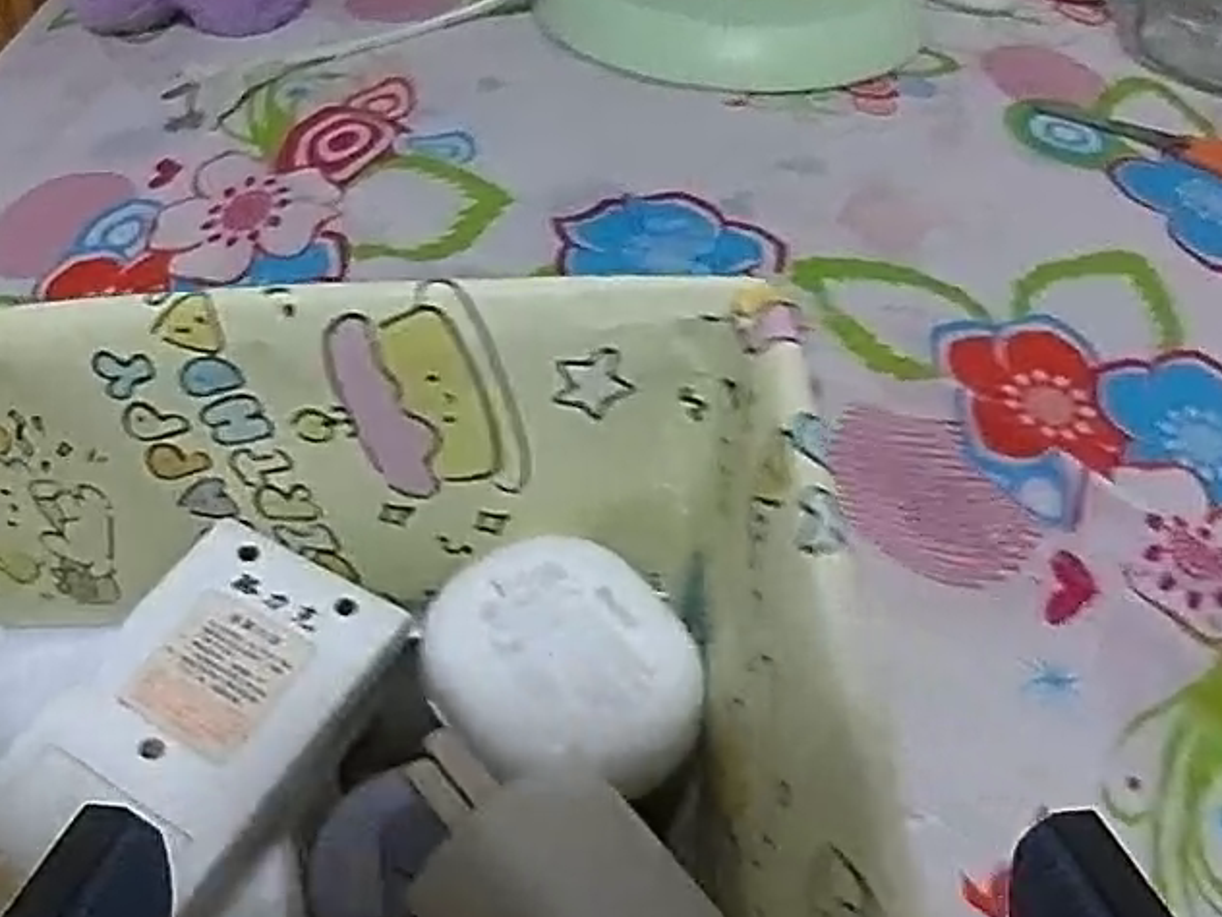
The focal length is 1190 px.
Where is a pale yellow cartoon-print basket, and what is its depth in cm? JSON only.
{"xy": [845, 726], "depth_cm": 14.3}
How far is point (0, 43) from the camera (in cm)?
55.4
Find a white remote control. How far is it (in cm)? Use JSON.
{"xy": [192, 705], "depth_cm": 19.5}
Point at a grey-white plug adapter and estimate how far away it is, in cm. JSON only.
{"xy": [596, 910], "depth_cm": 16.8}
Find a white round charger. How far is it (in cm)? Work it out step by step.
Location: (569, 658)
Opposite edges: (461, 570), (670, 773)
Span in the image = sqrt((670 - 461)^2 + (773 - 570)^2) = 291 px
True span ≈ 5.3 cm
Depth = focal length * true span / span in the image = 1190 * 5.3 / 291 = 21.7 cm
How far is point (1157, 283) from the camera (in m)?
0.361
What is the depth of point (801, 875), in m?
0.150
